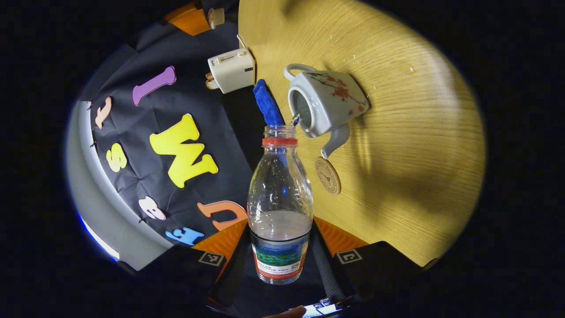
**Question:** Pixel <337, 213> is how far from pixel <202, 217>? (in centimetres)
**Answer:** I get 74.1 cm.

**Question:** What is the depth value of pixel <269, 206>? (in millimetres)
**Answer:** Roughly 97 mm from the viewpoint.

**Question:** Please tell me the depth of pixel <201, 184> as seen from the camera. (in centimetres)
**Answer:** Estimated at 61.5 cm.

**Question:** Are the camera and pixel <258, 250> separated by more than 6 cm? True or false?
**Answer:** True.

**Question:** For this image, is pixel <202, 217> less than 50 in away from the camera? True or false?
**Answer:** True.

